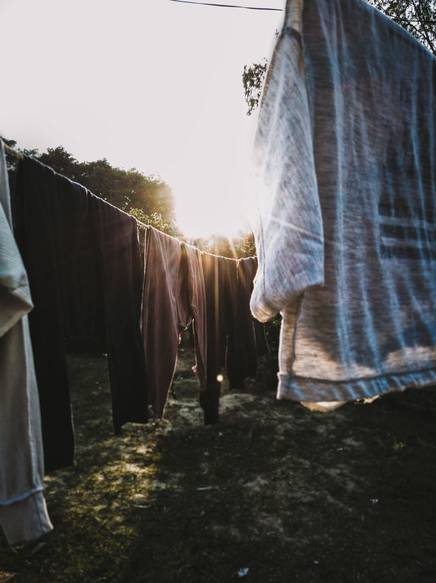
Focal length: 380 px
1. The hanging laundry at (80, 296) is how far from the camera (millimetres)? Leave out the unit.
1291
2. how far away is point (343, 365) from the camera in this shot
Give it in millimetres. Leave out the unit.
909
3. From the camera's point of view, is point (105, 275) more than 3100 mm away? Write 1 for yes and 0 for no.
0
